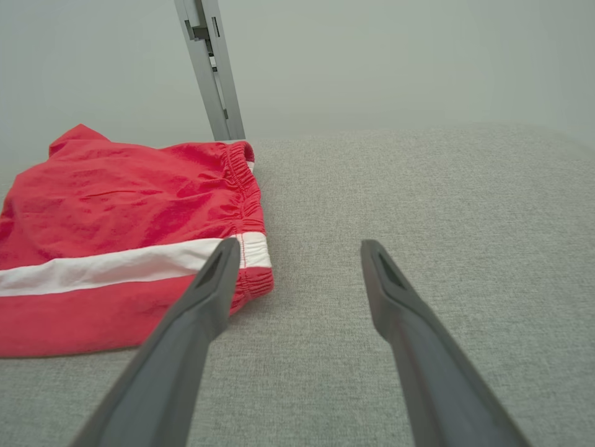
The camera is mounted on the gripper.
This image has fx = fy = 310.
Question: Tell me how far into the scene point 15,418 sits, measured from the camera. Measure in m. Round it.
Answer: 0.16 meters

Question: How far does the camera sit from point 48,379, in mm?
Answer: 175 millimeters

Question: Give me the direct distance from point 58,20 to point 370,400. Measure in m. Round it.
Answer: 0.85 meters

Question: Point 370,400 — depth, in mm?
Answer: 153 millimeters

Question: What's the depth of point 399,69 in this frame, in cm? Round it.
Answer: 63 centimeters

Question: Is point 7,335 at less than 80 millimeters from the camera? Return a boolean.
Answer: false

